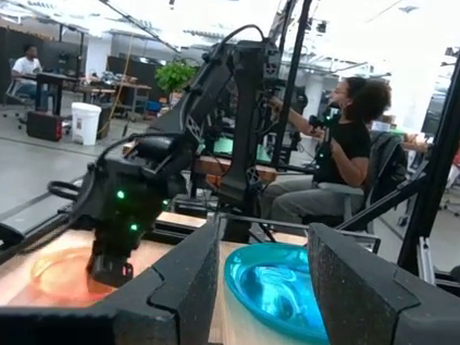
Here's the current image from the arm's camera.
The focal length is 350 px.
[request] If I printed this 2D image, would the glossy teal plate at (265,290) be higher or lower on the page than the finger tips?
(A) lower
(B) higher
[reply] (A) lower
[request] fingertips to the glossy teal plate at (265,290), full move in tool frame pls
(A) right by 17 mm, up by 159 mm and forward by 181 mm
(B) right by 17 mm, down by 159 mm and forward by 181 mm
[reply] (B) right by 17 mm, down by 159 mm and forward by 181 mm
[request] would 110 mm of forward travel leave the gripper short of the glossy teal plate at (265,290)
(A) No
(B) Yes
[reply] (B) Yes
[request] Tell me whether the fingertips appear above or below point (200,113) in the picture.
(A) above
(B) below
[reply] (B) below
